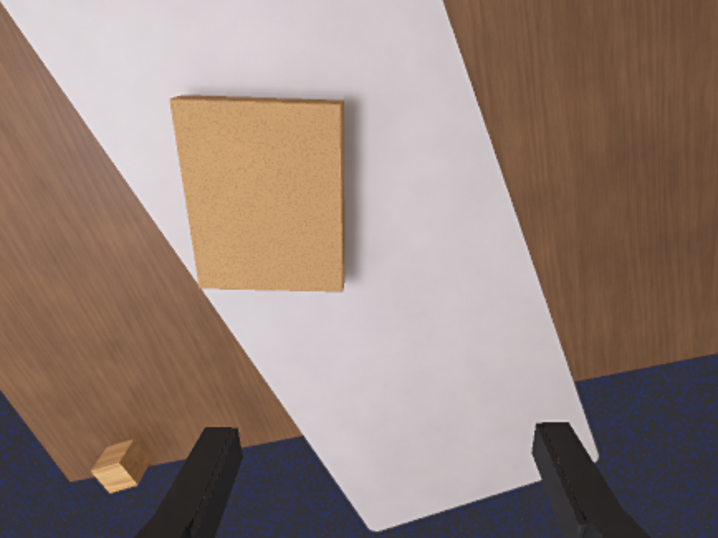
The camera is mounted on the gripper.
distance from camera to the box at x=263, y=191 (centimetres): 33
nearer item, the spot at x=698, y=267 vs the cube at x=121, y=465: spot at x=698, y=267
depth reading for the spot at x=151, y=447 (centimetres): 46
